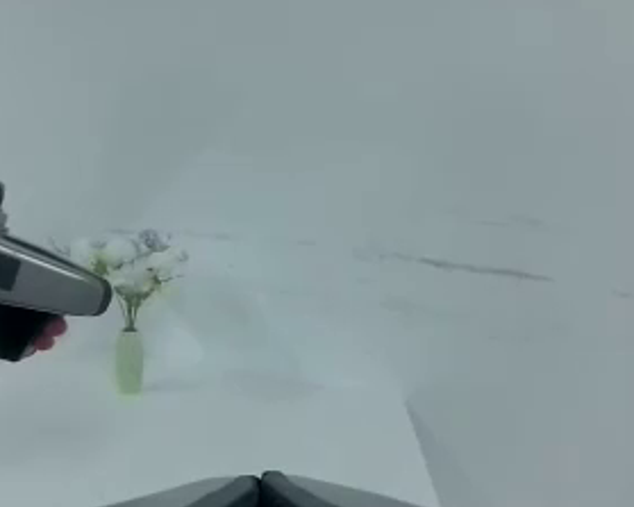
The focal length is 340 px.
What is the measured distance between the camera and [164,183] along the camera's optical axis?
2.634 feet

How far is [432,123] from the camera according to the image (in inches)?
29.85

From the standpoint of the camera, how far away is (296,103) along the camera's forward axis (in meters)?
0.775

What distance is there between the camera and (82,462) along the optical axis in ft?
1.222

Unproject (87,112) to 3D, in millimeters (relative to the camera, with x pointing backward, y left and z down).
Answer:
(-818, 625, -420)

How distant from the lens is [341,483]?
453mm

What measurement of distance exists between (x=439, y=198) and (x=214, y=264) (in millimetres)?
535

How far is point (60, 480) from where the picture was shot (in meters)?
0.322

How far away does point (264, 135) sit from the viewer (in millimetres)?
782

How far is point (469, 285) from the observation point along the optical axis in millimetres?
761

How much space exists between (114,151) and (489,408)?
115.8cm

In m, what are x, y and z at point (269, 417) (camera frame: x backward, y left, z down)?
(-0.614, 0.086, 0.316)

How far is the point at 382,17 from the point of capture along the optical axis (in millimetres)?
758

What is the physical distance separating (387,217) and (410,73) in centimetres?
33.3

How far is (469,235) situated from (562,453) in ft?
2.118

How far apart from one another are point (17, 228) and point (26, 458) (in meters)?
0.832

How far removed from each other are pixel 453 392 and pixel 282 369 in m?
0.412

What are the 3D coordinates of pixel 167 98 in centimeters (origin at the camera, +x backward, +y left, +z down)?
(-79.8, 36.6, -40.4)
